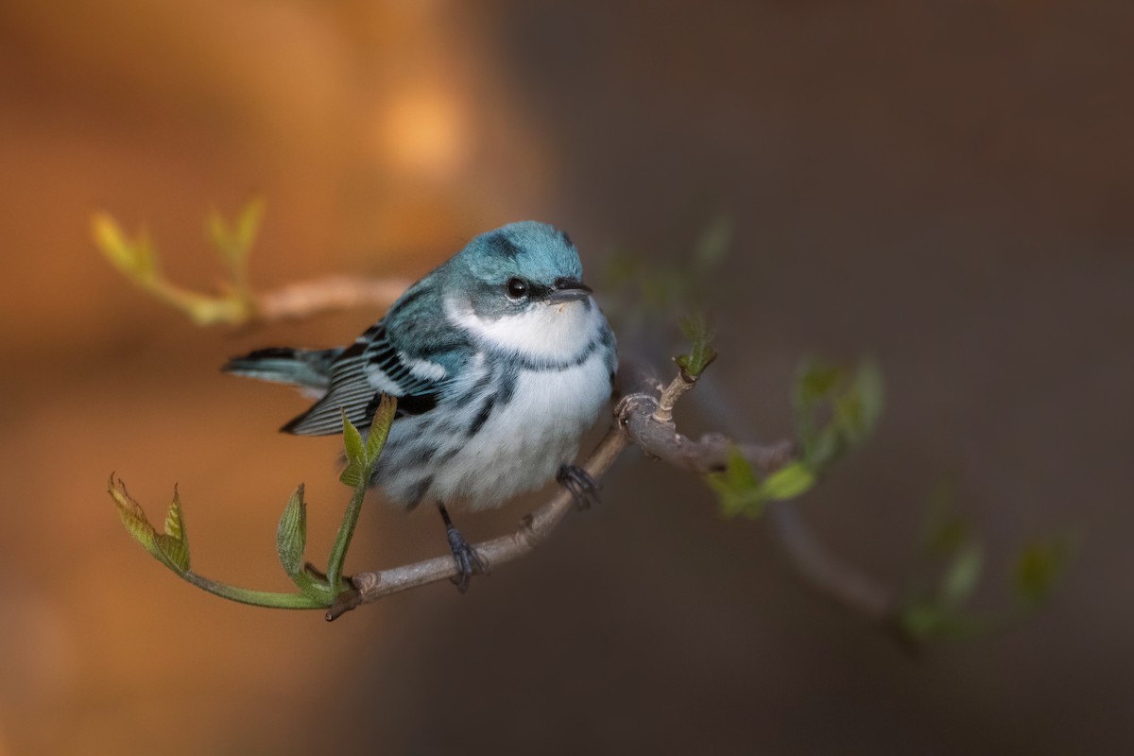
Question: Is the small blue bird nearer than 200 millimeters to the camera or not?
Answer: no

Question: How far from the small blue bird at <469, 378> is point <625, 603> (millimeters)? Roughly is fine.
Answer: 166 millimeters

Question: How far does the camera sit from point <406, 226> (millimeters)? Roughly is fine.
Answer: 463 millimeters

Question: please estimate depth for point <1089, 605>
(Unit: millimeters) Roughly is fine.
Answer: 456 millimeters

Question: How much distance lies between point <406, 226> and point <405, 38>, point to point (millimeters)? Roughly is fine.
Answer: 63 millimeters

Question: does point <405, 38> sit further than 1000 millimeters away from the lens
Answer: no

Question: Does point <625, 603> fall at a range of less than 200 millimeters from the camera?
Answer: no

